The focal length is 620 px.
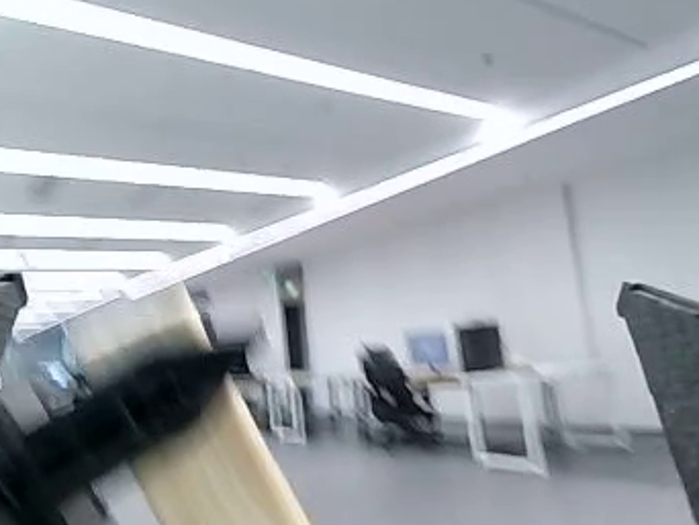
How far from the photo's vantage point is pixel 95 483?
7.11 inches

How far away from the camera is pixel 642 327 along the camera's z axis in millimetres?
91

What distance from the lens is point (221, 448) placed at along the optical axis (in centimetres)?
18.8

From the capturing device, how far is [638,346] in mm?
92

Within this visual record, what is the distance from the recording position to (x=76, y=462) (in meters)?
0.177

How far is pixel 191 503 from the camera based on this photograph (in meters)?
0.183

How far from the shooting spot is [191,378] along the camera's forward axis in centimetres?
18.6

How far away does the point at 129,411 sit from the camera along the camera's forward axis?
180 mm

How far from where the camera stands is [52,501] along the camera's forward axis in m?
0.175
